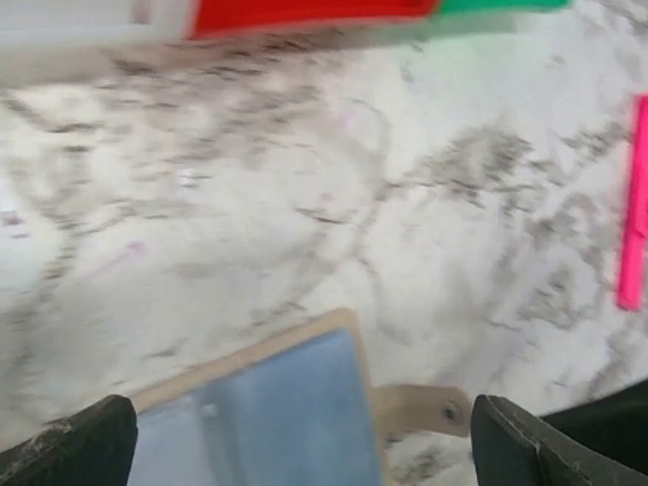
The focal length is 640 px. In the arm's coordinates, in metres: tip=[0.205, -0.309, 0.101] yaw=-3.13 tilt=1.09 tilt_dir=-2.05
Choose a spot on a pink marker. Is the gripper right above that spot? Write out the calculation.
Pink marker: pixel (641, 198)
Spot straight below the gripper: (133, 391)
Offset right in the picture ~ 0.375 m
Offset up in the picture ~ 0.121 m
Picture right, in the arm's axes = (cos(yaw), sin(yaw)) = (cos(-3.13), sin(-3.13)) = (-1.000, -0.012)
Picture up, in the arm's axes = (-sin(yaw), cos(yaw)) = (0.012, -1.000)
Move = offset right * picture right + offset up * picture up = 0.375 * (-1.000, -0.012) + 0.121 * (0.012, -1.000) = (-0.374, -0.126) m
New position = tip + move = (0.205, -0.309) + (-0.374, -0.126) = (-0.169, -0.435) m
Distance to move = sqrt((-0.374)**2 + (-0.126)**2) = 0.395 m
Lined up (within 0.02 m)? 0.395 >= 0.02, so no
